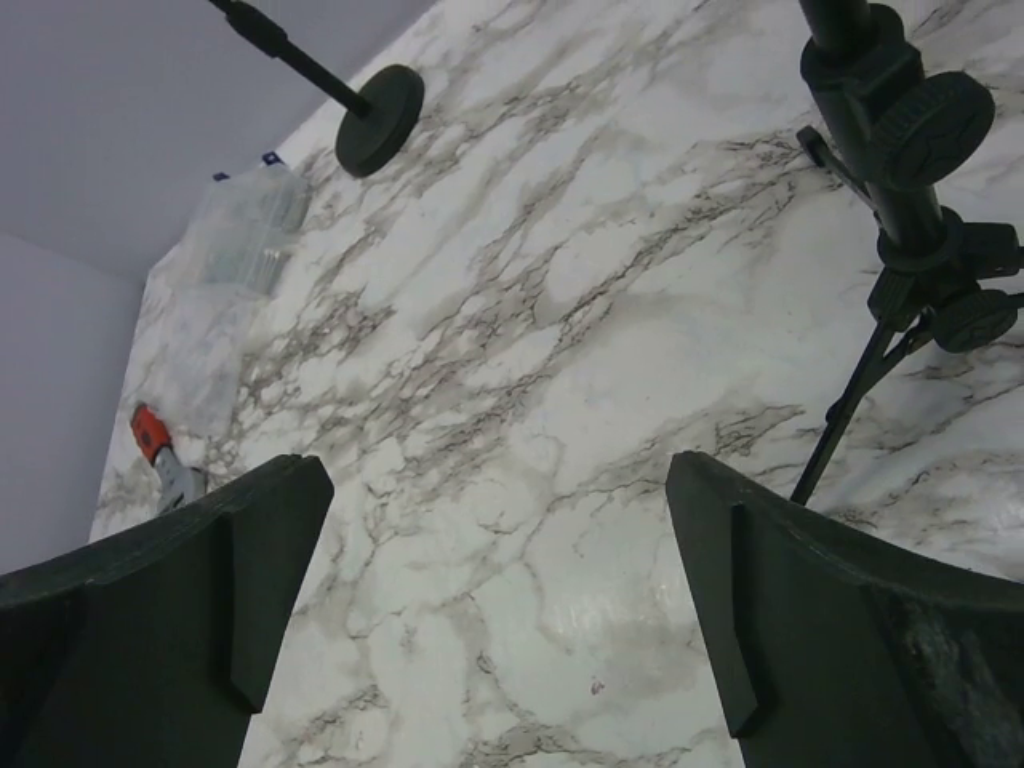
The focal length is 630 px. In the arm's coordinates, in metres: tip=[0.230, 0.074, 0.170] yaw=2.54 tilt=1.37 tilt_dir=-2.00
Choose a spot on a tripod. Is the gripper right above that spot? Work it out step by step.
Tripod: at (904, 127)
Where the gripper would land: (749, 556)
Gap right in the image ≈ 0.098 m
Gap up in the image ≈ 0.048 m
Image right, in the arm's axes = (cos(yaw), sin(yaw)) = (cos(2.54), sin(2.54)) = (-0.824, 0.566)
Image up, in the arm's axes = (-sin(yaw), cos(yaw)) = (-0.566, -0.824)
Move = gap right · image right + gap up · image up = 0.098 · (-0.824, 0.566) + 0.048 · (-0.566, -0.824) = (-0.108, 0.016) m
New position = tip + move = (0.230, 0.074) + (-0.108, 0.016) = (0.122, 0.090) m
Length of the move = √((-0.108)² + 0.016²) = 0.109 m
Lined up (within 0.02 m)? 0.109 ≥ 0.02, so no
